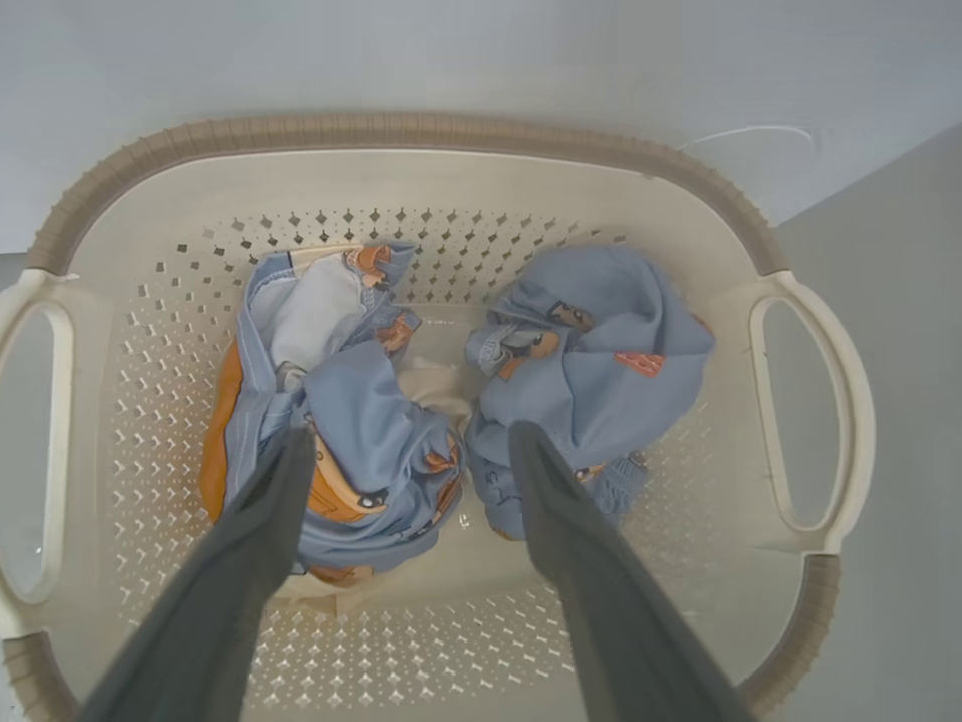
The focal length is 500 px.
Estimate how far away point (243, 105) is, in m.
0.17
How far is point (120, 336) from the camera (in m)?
0.19
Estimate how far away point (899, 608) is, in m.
0.30
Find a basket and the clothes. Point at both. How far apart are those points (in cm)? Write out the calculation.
Basket: pixel (406, 131), depth ≈ 18.6 cm
Clothes: pixel (587, 372), depth ≈ 20.2 cm
Offset across the image ≈ 11.7 cm
Depth offset = 20.2 - 18.6 = 1.6 cm
Straight-line distance = √(offset across the image² + depth offset²) = √(11.7² + 1.6²) = 11.8 cm
